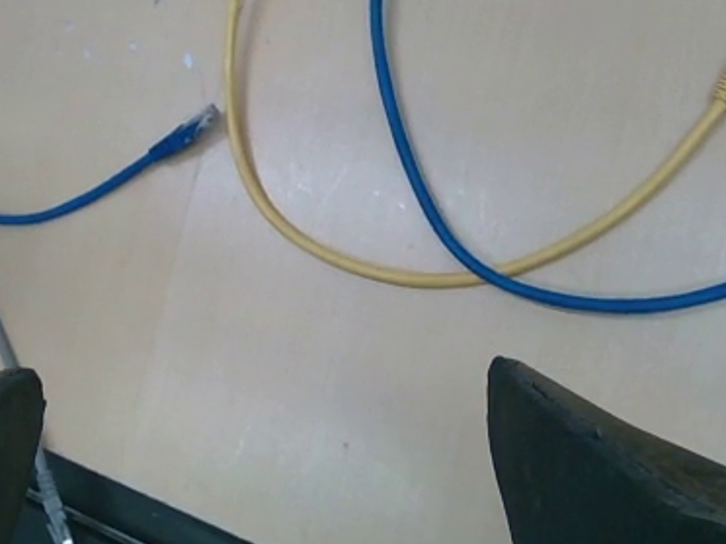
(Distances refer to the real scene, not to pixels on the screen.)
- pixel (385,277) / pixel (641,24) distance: 15.6 centimetres
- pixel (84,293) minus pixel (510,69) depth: 5.9 centimetres
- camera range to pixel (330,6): 38.8 centimetres
